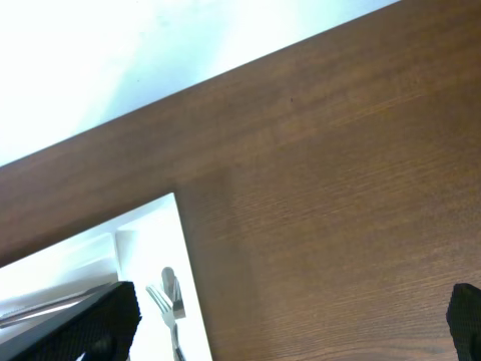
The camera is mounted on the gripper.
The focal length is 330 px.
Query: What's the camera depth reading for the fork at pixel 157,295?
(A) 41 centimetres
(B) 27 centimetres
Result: (A)
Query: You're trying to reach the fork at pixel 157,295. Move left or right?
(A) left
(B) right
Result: (A)
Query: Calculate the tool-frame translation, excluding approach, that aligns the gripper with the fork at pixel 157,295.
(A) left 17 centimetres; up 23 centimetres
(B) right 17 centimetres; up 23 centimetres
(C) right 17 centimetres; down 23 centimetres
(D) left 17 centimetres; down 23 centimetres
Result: (D)
